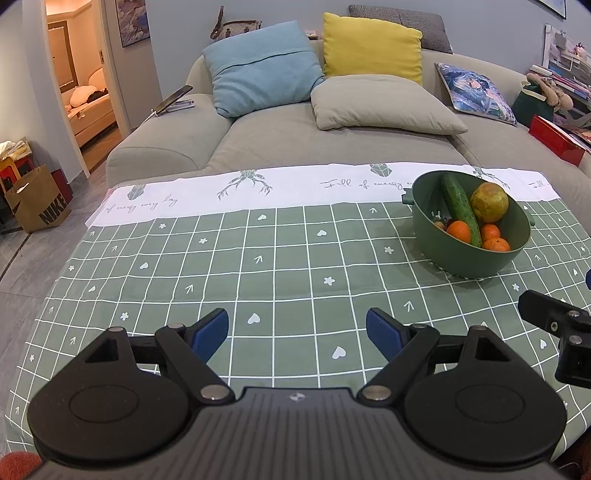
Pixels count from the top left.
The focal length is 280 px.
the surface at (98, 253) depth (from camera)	43 centimetres.
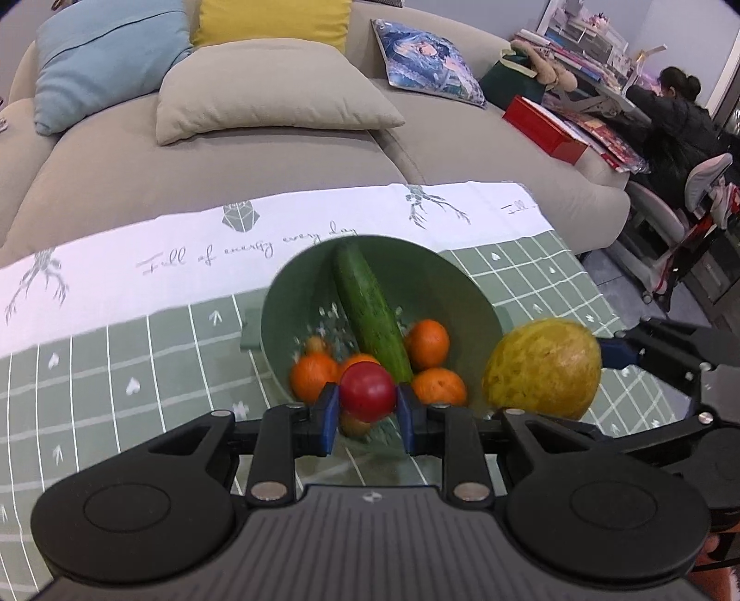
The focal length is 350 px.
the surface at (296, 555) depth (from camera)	4 centimetres.
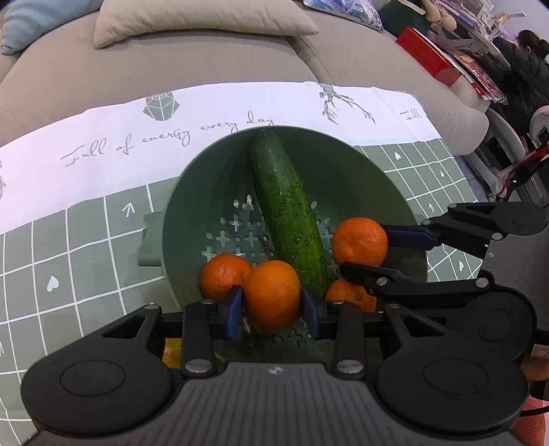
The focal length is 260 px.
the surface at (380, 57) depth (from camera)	58 centimetres.
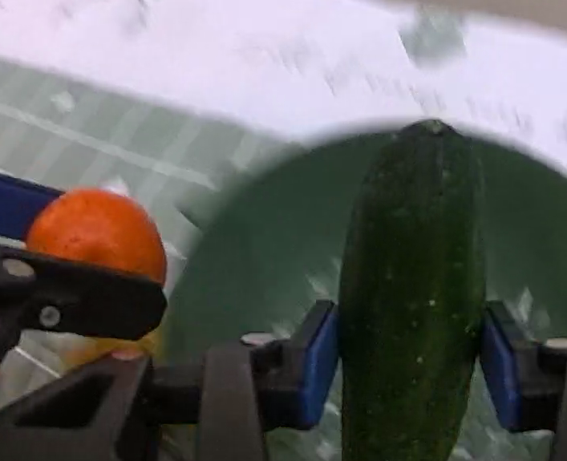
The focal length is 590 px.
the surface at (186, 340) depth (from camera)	25 centimetres.
